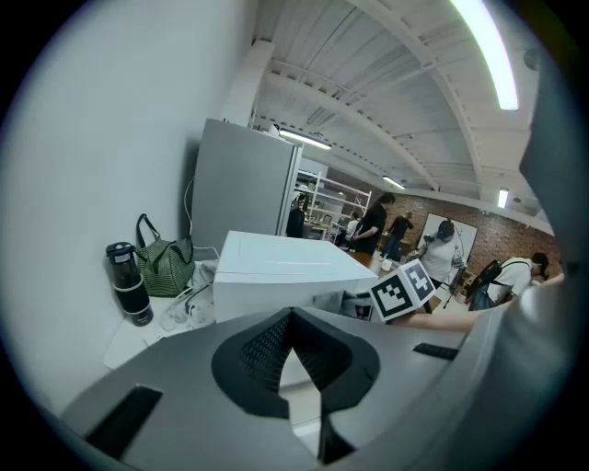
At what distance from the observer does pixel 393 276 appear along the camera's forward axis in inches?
7.29

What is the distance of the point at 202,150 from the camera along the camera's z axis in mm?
610

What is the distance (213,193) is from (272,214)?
363mm

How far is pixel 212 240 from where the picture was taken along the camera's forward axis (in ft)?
2.460

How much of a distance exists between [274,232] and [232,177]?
0.414 metres

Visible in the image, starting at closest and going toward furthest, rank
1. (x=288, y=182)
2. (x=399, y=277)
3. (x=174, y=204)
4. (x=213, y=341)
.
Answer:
(x=213, y=341), (x=399, y=277), (x=174, y=204), (x=288, y=182)

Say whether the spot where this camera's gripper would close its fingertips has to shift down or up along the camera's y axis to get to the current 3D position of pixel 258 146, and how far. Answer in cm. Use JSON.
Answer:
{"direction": "up", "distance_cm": 54.3}

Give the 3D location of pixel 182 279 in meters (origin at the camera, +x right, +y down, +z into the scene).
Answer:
(-0.399, 0.168, 0.406)

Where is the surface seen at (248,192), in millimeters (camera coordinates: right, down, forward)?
(-265, -229, 761)

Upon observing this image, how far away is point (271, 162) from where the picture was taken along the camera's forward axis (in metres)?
0.759

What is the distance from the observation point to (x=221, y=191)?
70.7 cm

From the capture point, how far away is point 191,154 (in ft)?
2.097

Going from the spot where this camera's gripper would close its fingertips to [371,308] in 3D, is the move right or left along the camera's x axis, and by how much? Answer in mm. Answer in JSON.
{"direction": "right", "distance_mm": 138}

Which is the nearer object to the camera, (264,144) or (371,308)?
(371,308)

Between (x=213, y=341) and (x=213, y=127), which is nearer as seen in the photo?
(x=213, y=341)

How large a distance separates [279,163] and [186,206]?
0.613 m

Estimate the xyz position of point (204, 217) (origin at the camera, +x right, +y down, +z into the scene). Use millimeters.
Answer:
(-505, -84, 706)

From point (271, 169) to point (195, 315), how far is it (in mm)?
777

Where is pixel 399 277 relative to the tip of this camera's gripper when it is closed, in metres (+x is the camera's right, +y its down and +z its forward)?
(0.153, 0.015, 0.067)

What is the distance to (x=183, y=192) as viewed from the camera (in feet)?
2.141

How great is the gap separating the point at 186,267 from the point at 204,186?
45.8cm

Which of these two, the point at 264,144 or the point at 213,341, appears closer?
the point at 213,341

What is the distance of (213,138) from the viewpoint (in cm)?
61.2

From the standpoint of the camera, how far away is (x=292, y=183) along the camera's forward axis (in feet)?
2.724

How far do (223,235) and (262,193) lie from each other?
34.3 cm

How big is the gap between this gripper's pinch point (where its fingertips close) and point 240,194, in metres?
0.760

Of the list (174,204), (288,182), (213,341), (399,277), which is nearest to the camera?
(213,341)
